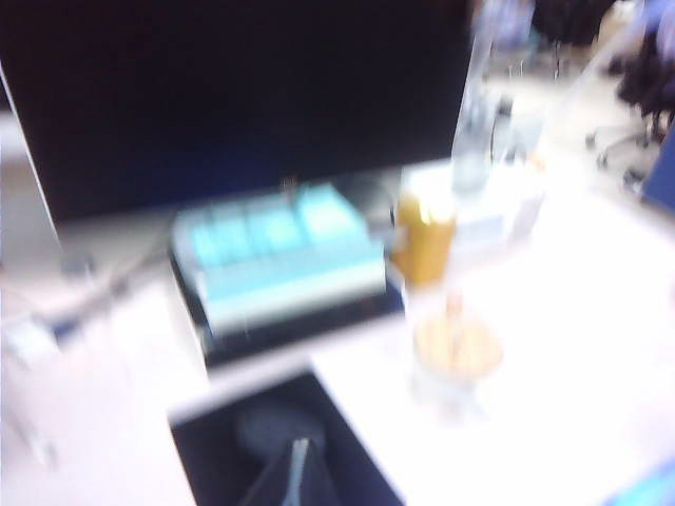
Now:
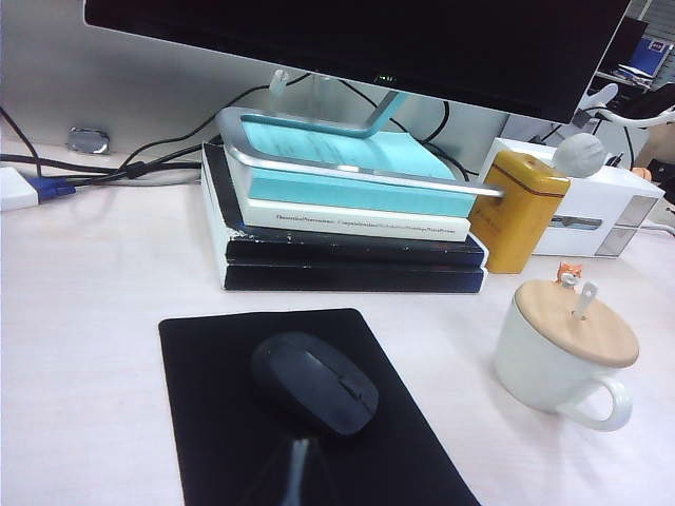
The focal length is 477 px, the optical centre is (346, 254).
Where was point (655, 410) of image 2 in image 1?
[540, 381]
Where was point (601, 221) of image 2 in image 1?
[503, 217]
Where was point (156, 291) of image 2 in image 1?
[159, 392]
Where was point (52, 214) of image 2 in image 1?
[68, 344]
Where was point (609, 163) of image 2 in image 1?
[506, 157]
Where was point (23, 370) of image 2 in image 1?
[88, 482]
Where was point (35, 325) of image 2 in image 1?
[85, 446]
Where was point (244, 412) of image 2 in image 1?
[236, 472]
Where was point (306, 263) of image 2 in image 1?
[263, 337]
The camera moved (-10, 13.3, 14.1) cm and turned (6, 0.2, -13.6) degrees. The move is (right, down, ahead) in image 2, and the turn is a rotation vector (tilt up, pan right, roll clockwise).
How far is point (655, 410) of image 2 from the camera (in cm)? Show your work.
Match in image 1: (540, 381)
Lens distortion: small
With the camera's turn undone = (540, 381) rotated by (-6, -0.2, 13.6) degrees = (503, 480)
Disparity in x = 503 − 655 = -152 px
Pixels from centre = 503 − 346 = 157 px
Depth = (focal length × move right − pixels from centre × move ahead) ÷ disparity = (477 × (-10) − 157 × 14.1) ÷ (-152) = (-4770 − 2213.7) ÷ (-152) = -6983.7 ÷ (-152) = 45.9 cm
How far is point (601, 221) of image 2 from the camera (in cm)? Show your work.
Match in image 1: (503, 217)
Lens distortion: small
With the camera's turn undone = (503, 217) rotated by (-6, -0.2, 13.6) degrees = (500, 304)
Disparity in x = 500 − 601 = -101 px
Pixels from centre = 500 − 346 = 154 px
Depth = (focal length × move right − pixels from centre × move ahead) ÷ disparity = (477 × (-10) − 154 × 14.1) ÷ (-101) = (-4770 − 2171.4) ÷ (-101) = -6941.4 ÷ (-101) = 68.7 cm
